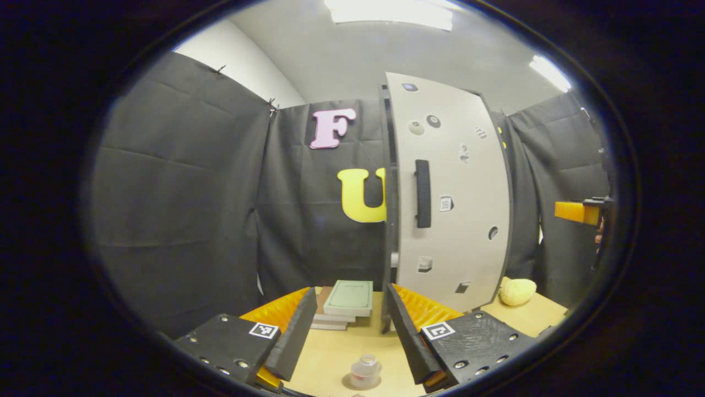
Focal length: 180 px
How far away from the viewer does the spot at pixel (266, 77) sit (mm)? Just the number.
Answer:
1463
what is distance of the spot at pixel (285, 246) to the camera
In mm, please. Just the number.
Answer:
983
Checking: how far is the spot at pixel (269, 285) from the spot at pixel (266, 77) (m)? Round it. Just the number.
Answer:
2.47
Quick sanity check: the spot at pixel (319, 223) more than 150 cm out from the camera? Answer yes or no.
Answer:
no
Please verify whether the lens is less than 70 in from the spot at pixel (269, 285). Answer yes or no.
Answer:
yes
